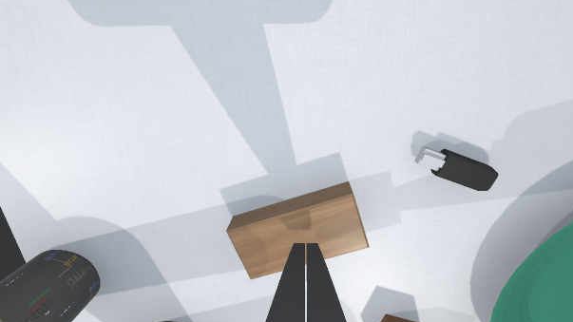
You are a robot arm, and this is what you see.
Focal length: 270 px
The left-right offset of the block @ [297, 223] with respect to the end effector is 0.5 cm left.
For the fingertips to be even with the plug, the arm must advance 1.9 cm.
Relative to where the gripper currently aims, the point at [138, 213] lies 12.5 cm left and 0.8 cm up.
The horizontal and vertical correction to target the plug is 10.0 cm right and 4.7 cm up.
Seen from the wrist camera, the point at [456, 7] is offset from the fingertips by 8.7 cm right.
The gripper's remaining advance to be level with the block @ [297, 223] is 0.9 cm.
